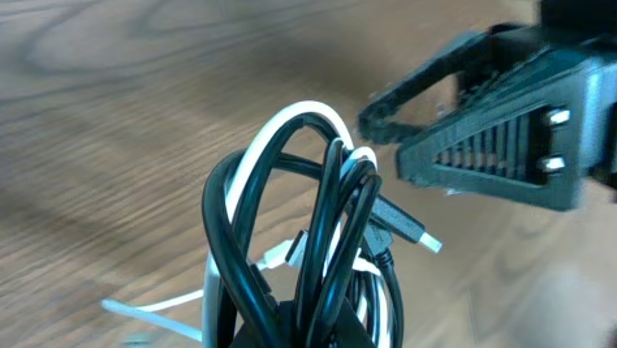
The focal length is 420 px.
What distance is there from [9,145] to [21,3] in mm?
136

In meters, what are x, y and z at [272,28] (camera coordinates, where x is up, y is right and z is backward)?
(0.169, -0.042, -0.488)

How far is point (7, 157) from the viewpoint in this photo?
0.308m

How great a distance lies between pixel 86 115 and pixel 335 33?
31.7 cm

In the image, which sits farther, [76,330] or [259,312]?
[76,330]

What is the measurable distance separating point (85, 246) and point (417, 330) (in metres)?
0.315

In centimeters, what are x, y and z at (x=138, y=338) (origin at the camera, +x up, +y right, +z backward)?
(-11.9, -12.3, -30.5)

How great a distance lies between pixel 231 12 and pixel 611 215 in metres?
0.675

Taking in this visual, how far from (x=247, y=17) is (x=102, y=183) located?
0.824ft

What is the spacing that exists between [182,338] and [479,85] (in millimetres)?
270

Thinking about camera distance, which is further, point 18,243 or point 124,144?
point 124,144

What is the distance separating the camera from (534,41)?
0.188 metres

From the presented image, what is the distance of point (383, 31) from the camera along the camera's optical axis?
586mm

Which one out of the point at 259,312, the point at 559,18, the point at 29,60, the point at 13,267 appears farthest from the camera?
the point at 29,60

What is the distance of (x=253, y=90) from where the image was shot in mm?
440

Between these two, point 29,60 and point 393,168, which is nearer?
point 29,60

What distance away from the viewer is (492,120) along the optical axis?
0.164m

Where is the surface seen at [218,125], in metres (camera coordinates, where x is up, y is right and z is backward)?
(0.046, -0.087, -0.405)

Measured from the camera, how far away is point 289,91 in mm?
463

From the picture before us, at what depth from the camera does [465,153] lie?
0.564 feet

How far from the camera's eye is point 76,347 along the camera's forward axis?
285mm

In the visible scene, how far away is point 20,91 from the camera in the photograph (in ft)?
1.082

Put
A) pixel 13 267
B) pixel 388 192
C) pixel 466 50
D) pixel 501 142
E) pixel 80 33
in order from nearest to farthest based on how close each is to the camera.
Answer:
1. pixel 501 142
2. pixel 466 50
3. pixel 13 267
4. pixel 80 33
5. pixel 388 192
